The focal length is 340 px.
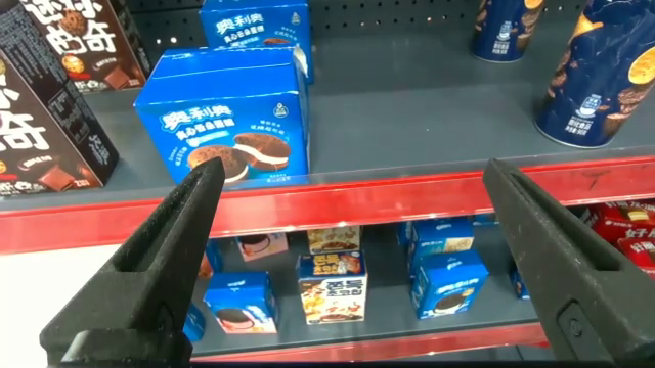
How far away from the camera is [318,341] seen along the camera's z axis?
600 millimetres

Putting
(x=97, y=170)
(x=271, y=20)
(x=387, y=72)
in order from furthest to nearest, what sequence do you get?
1. (x=387, y=72)
2. (x=271, y=20)
3. (x=97, y=170)

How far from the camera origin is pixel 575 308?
0.079 m

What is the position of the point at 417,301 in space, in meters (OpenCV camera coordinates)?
(0.162, 0.203, 0.606)

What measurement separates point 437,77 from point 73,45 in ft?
1.364

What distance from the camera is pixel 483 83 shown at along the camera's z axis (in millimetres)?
391

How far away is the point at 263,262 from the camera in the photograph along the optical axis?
2.305 feet

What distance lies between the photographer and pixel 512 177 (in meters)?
0.110

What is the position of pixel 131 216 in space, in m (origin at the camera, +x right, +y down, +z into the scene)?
(-0.169, 0.023, 0.285)

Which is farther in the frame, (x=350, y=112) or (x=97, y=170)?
(x=350, y=112)

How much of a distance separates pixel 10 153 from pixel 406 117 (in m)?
0.344

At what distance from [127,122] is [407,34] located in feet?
1.277

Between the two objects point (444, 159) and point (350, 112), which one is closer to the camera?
point (444, 159)

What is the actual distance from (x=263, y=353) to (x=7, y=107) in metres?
0.513

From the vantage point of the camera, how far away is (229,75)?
0.233 metres

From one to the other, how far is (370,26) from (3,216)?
475mm

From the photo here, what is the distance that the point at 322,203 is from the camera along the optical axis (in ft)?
0.964

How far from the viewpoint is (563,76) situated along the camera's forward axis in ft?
0.955

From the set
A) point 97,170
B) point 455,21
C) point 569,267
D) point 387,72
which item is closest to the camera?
point 569,267

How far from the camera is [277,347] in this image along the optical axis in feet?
1.952

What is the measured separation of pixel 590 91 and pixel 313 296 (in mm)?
447

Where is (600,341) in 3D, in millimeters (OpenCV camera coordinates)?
(60, 33, 72)

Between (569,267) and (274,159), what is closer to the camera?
(569,267)
